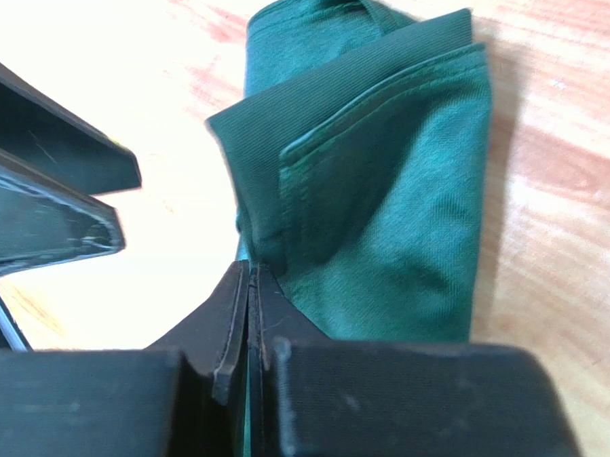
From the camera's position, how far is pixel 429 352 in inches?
1.40

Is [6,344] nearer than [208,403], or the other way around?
[208,403]

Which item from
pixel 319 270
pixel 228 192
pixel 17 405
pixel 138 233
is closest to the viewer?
pixel 17 405

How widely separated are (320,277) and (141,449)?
0.130m

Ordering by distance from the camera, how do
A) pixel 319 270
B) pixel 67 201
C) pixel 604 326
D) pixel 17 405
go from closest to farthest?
pixel 17 405, pixel 67 201, pixel 604 326, pixel 319 270

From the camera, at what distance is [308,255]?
0.154 meters

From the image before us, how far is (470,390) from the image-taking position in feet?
0.111

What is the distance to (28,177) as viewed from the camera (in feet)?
0.310

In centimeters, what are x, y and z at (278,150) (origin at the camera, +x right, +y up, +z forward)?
(-0.9, 2.5, 14.0)

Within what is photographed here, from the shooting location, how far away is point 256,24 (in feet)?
0.567

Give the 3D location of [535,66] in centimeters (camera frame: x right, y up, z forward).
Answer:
(6.7, 4.8, 13.6)

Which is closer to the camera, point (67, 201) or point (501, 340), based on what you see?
point (67, 201)

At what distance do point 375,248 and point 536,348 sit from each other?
55 millimetres

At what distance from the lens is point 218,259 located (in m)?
0.204

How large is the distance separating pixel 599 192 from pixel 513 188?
0.021m

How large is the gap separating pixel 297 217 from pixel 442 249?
47 millimetres

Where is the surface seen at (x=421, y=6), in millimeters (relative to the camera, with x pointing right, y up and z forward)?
(39, 75, 153)

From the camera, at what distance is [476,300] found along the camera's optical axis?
0.147 metres

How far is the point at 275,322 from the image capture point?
3.65 inches

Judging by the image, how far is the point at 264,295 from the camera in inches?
4.35

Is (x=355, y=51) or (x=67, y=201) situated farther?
(x=355, y=51)

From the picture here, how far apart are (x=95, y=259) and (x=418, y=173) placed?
0.670ft
